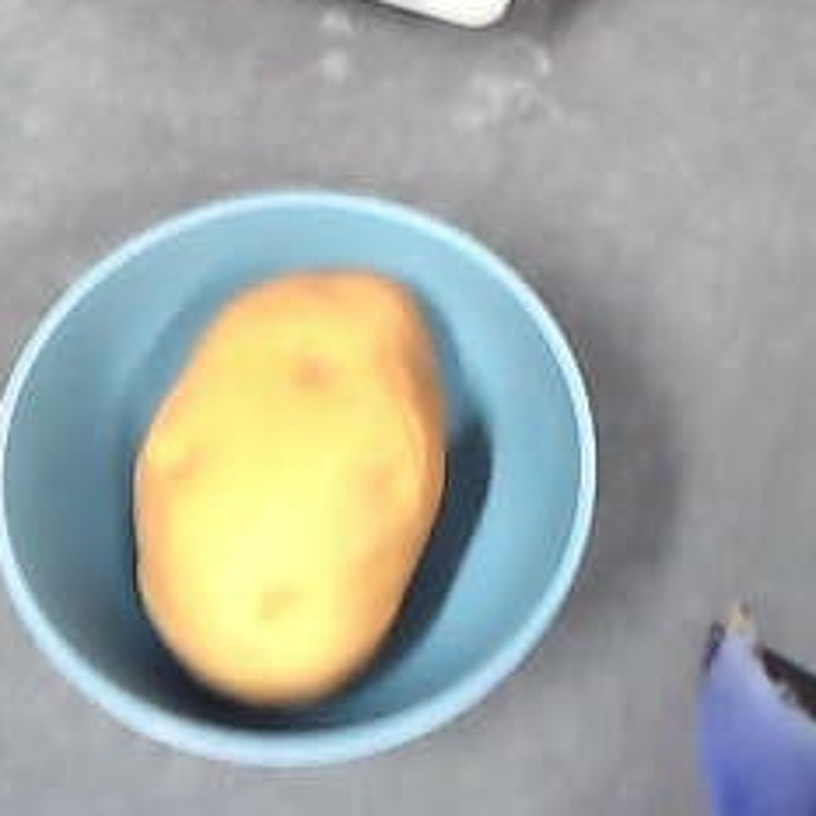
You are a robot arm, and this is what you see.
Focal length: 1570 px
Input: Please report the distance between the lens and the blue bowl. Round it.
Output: The camera's distance to the blue bowl comes out to 35 cm.
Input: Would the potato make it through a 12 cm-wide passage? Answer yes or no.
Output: Yes
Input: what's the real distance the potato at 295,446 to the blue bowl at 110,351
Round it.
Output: In the real scene, the potato at 295,446 and the blue bowl at 110,351 are separated by 5 cm, point to point.
